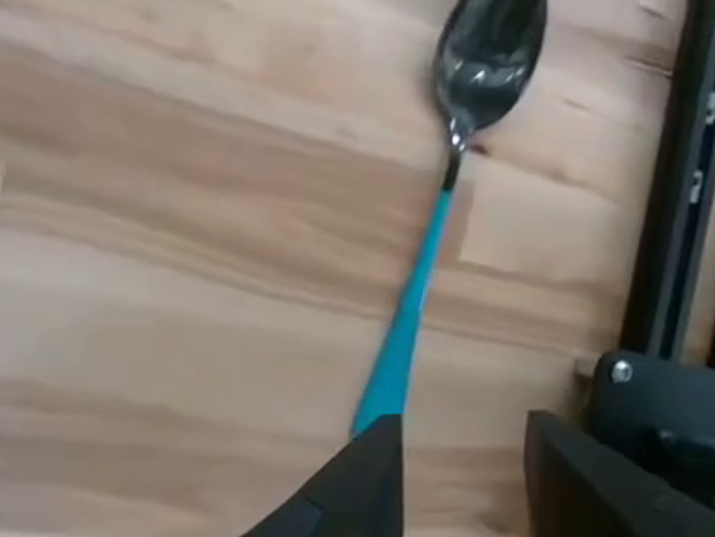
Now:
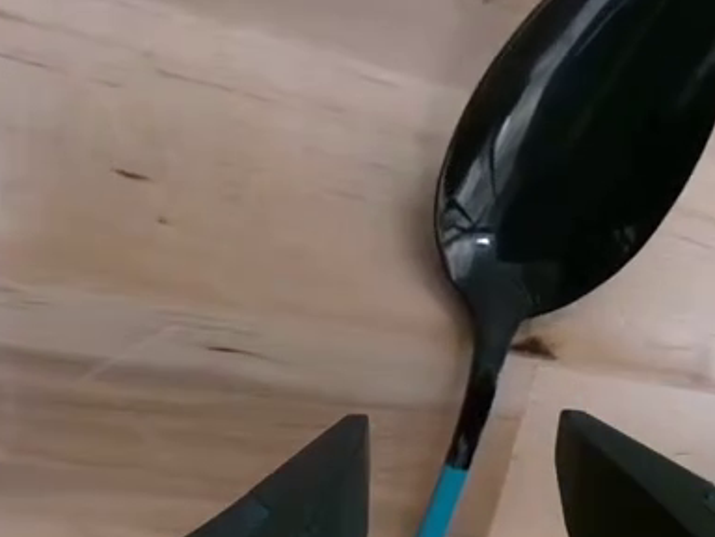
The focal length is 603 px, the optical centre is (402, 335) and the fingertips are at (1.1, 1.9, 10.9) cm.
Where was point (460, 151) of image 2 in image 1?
[455, 12]
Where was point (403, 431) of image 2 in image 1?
[416, 182]
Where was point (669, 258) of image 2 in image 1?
[539, 113]
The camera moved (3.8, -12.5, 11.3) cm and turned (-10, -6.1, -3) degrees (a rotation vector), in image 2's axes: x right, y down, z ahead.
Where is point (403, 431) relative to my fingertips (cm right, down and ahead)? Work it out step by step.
In image 1: (416, 182)
Lens distortion: small
With the camera's turn undone = (416, 182) rotated by (10, 6.1, 3) degrees = (495, 64)
Parallax in y = 64 - 431 = -367 px
Pixels from centre = 64 - 335 = -271 px
Depth = (focal length * move down - pixels from centre * move ahead) / parallax = (603 * (-12.5) - (-271) * 11.3) / (-367) = (-7537.5 - (-3062.3)) / (-367) = -4475.2 / (-367) = 12.2 cm
Right of the camera = (x - centre x) * depth / focal length = (403 - 402) * 12.2 / 603 = 0.0 cm
Down from the camera = (y - centre y) * depth / focal length = (431 - 335) * 12.2 / 603 = 1.9 cm
From the fingertips = (right, down, depth) - fingertips = (0.0, 1.9, 12.2) - (1.1, 1.9, 10.9) = (-1.1, 0.0, 1.3) cm
Between the fingers? maybe
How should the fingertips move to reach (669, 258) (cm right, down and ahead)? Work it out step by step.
In image 1: (539, 113)
Lens distortion: small
With the camera's turn undone = (539, 113) rotated by (10, 6.1, 3) degrees = (640, -16)
Parallax in y = -16 - 258 = -274 px
Pixels from centre = -16 - 335 = -351 px
Depth = (focal length * move down - pixels from centre * move ahead) / parallax = (603 * (-12.5) - (-351) * 11.3) / (-274) = (-7537.5 - (-3966.3)) / (-274) = -3571.2 / (-274) = 13.0 cm
Right of the camera = (x - centre x) * depth / focal length = (669 - 402) * 13.0 / 603 = 5.8 cm
Down from the camera = (y - centre y) * depth / focal length = (258 - 335) * 13.0 / 603 = -1.7 cm
From the fingertips = (right, down, depth) - fingertips = (5.8, -1.7, 13.0) - (1.1, 1.9, 10.9) = (4.7, -3.6, 2.1) cm
Between the fingers? no
